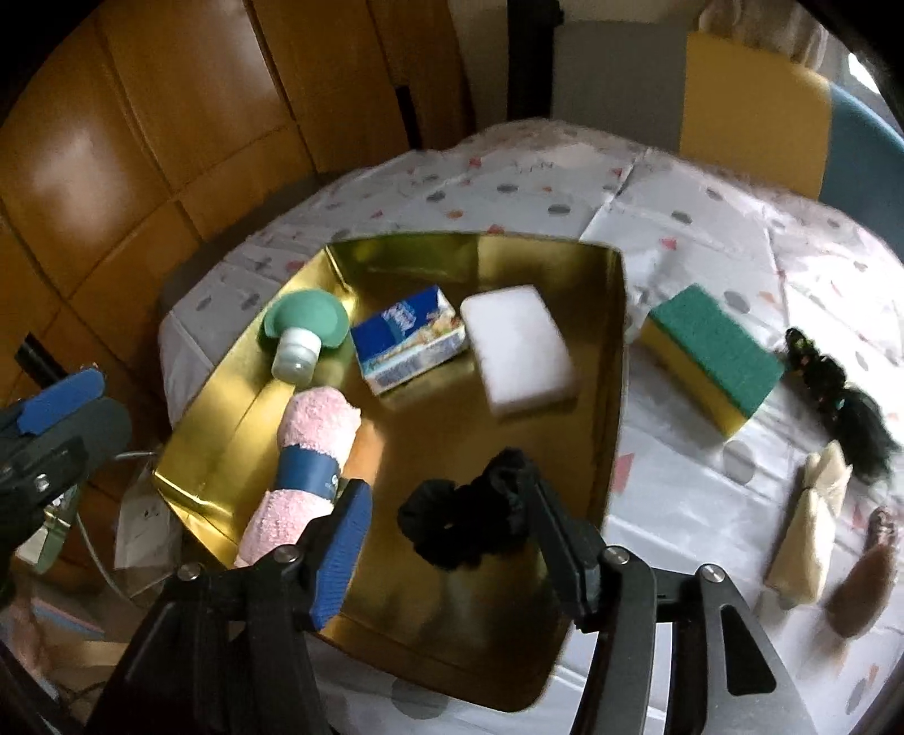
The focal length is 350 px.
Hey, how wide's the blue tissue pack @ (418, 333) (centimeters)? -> 7.4
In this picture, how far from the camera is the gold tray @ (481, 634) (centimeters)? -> 14.6
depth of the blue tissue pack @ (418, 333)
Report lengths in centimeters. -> 22.9
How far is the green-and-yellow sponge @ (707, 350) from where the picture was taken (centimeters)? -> 17.9
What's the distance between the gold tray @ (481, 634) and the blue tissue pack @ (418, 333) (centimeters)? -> 18.6
